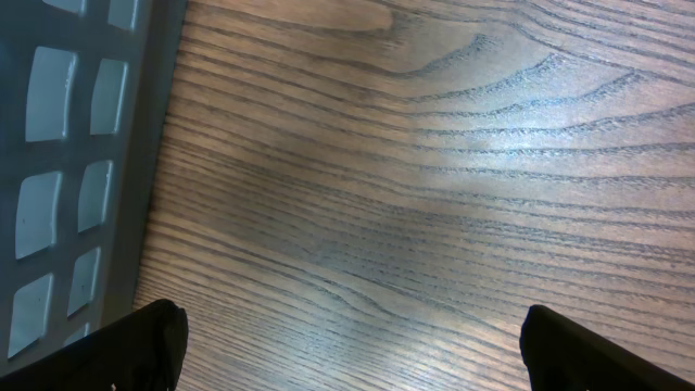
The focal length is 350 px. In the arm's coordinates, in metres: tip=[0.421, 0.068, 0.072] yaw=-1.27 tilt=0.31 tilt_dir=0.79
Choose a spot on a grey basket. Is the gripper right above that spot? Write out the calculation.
Grey basket: at (88, 49)
Spot straight below the gripper: (371, 238)
Offset right in the picture ≈ -0.079 m
Offset up in the picture ≈ 0.075 m
Picture right, in the arm's axes = (cos(yaw), sin(yaw)) = (cos(-1.27), sin(-1.27)) = (0.296, -0.955)
Picture up, in the arm's axes = (-sin(yaw), cos(yaw)) = (0.955, 0.296)
Move = offset right * picture right + offset up * picture up = -0.079 * (0.296, -0.955) + 0.075 * (0.955, 0.296) = (0.048, 0.098) m
Target = tip + move = (0.421, 0.068) + (0.048, 0.098) = (0.469, 0.166) m
Length of the move = sqrt(0.048^2 + 0.098^2) = 0.109 m
Lined up (within 0.02 m)? 0.109 >= 0.02, so no
